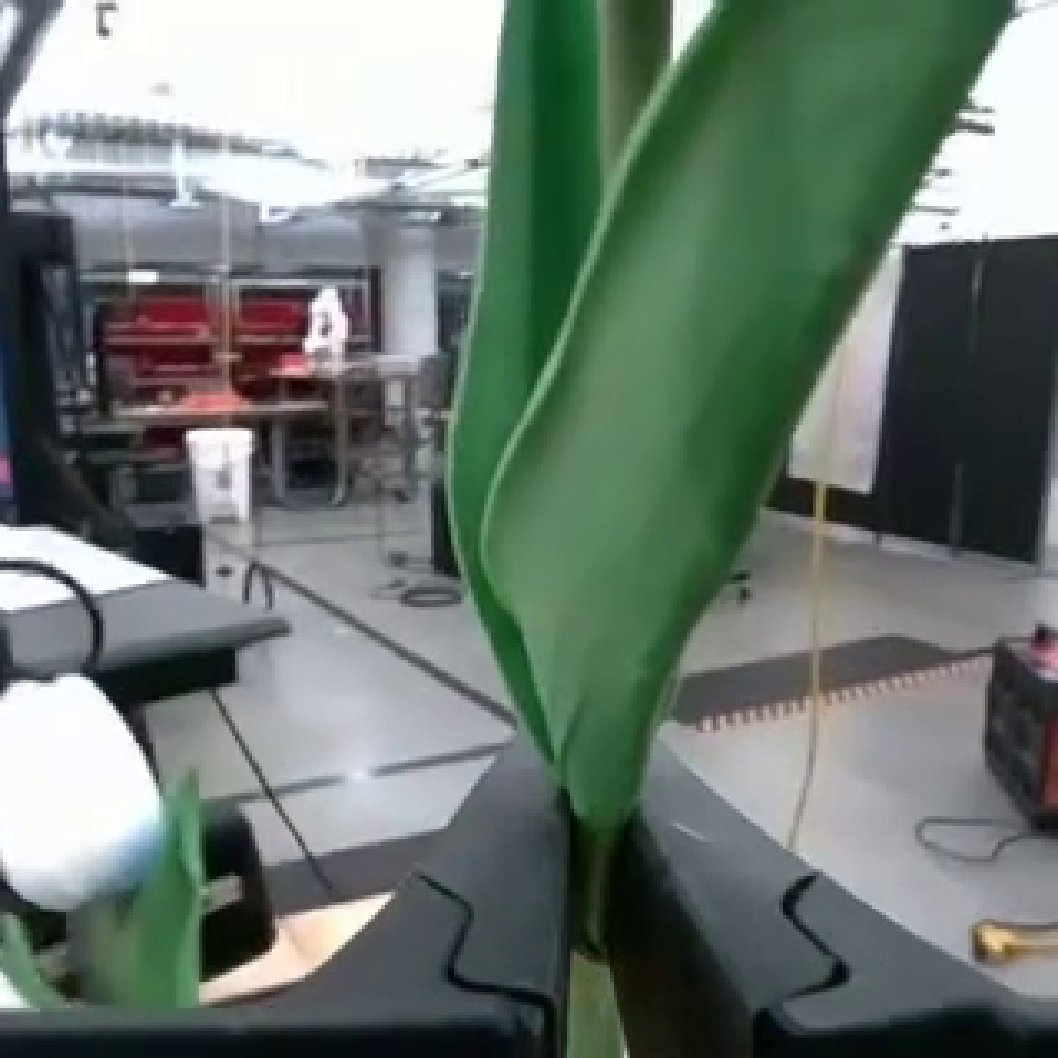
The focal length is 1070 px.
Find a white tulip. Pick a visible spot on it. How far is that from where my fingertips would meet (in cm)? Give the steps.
Where the fingertips would meet: at (580, 786), depth ≈ 10.9 cm
White tulip: at (61, 767), depth ≈ 20.6 cm
Ahead = object depth - fingertip depth = 20.6 - 10.9 = 9.7 cm
Right of the fingertips ≈ -9.1 cm
Down from the fingertips ≈ 1.3 cm
Straight-line distance = sqrt(ahead^2 + right^2 + down^2) = sqrt(9.7^2 + (-9.1)^2 + 1.3^2) = 13.4 cm
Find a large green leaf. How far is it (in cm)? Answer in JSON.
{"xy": [807, 101], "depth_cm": 6.7}
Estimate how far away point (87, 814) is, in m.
0.205
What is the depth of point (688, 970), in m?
0.069
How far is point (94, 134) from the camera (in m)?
5.353
